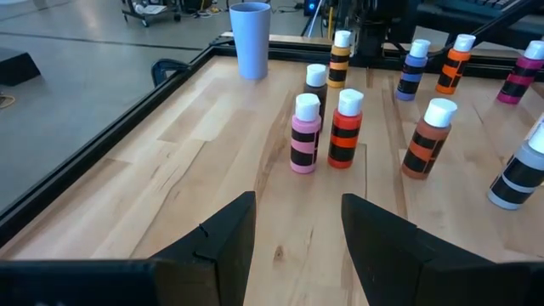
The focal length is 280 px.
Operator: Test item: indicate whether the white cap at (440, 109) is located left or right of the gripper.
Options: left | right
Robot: right
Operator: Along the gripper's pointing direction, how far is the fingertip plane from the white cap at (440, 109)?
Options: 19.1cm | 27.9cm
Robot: 19.1cm
